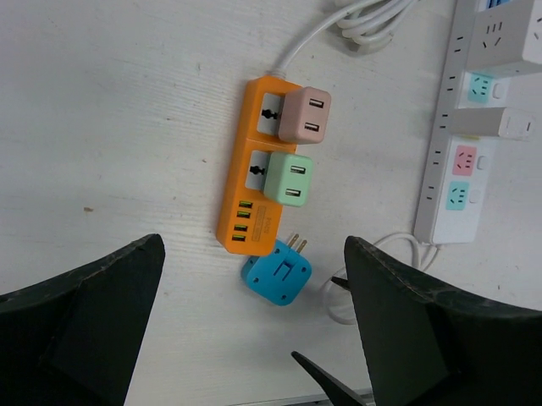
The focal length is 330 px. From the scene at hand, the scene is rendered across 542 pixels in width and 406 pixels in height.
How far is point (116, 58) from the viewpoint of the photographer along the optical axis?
0.263 m

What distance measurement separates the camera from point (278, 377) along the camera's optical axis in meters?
0.389

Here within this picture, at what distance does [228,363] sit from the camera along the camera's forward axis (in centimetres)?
35.9

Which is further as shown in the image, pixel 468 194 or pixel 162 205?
pixel 468 194

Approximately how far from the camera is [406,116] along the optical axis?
37.9 centimetres

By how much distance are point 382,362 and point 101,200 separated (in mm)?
255

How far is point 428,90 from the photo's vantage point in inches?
15.05

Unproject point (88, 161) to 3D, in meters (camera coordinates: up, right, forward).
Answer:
(0.036, -0.144, 0.271)

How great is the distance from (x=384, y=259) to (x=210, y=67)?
9.58 inches

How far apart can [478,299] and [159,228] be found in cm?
26.8

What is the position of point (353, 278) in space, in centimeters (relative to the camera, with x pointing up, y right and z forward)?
(-3.0, 3.7, 13.7)

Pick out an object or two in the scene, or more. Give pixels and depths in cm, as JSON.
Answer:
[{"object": "orange power strip", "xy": [254, 169], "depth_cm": 29.0}]

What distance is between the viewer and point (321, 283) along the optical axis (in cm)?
38.3

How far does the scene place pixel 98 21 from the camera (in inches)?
9.97

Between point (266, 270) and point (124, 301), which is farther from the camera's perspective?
point (266, 270)

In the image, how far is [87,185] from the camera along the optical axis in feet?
0.898

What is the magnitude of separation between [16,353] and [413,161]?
1.347ft

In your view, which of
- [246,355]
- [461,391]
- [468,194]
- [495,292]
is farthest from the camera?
[495,292]
